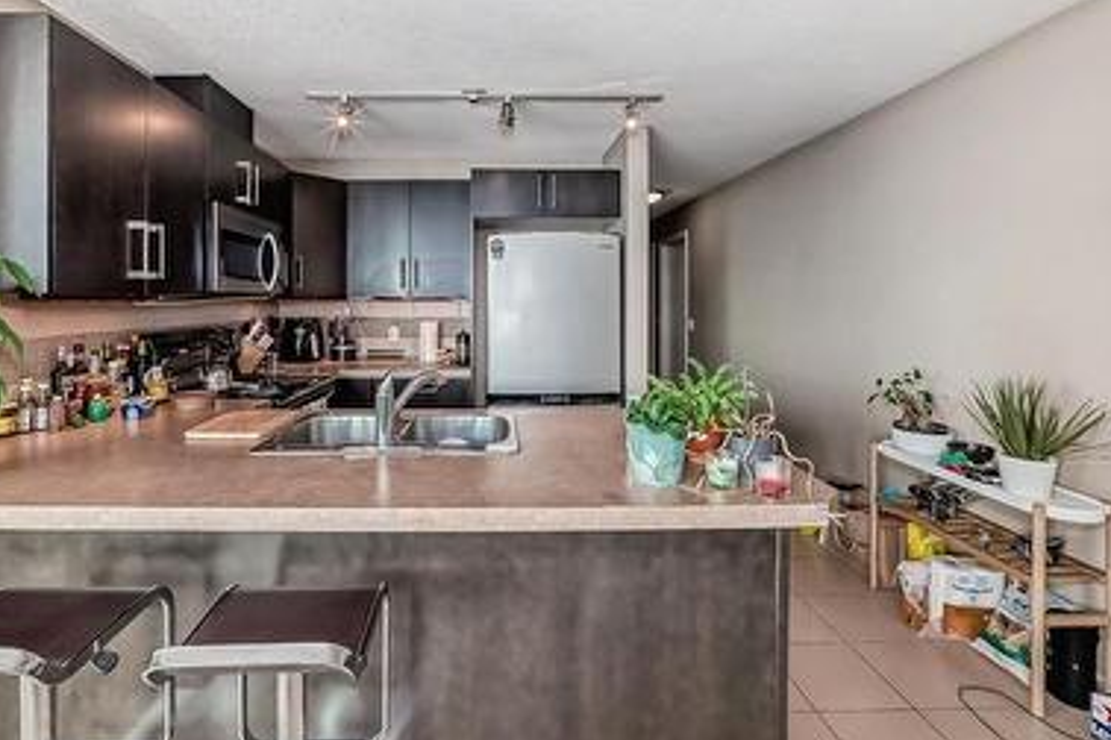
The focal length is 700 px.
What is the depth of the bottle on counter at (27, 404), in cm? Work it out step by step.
Edges: (28, 377), (26, 433)
True size: about 17.4 cm
Apparent size = sqrt((28 - 26)^2 + (433 - 377)^2) = 56 px
Distance from the camera = focal length * true size / apparent size = 700 * 17.4 / 56 = 217.5 cm
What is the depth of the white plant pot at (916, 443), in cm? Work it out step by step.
Edges: (889, 434), (947, 446)
True size: about 24.5 cm
Apparent size = sqrt((947 - 889)^2 + (446 - 434)^2) = 59 px
Distance from the camera = focal length * true size / apparent size = 700 * 24.5 / 59 = 290.7 cm
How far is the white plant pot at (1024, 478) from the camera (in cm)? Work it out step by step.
Edges: (998, 470), (1058, 470)
True size: about 19.5 cm
Apparent size = 1058 - 998 = 60 px
Distance from the camera = focal length * true size / apparent size = 700 * 19.5 / 60 = 227.5 cm
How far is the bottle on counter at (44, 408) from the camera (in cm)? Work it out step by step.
Edges: (46, 380), (42, 431)
True size: about 16.2 cm
Apparent size = sqrt((46 - 42)^2 + (431 - 380)^2) = 51 px
Distance from the camera = focal length * true size / apparent size = 700 * 16.2 / 51 = 222.4 cm
